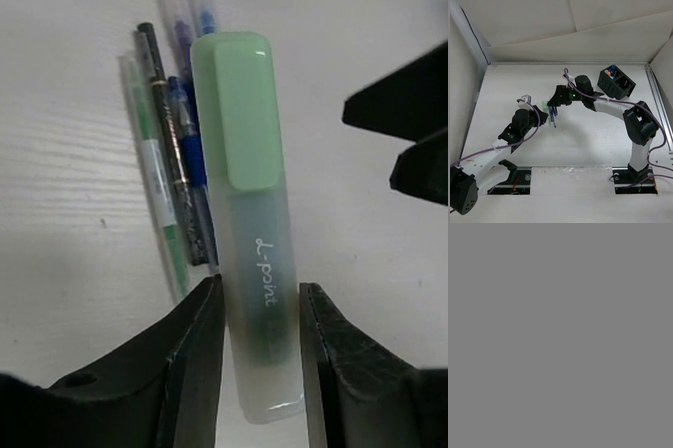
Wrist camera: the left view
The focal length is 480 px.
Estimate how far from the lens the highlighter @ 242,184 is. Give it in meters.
0.134 meters

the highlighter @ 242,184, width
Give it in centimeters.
2.3 centimeters

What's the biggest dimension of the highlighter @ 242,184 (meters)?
0.114 meters

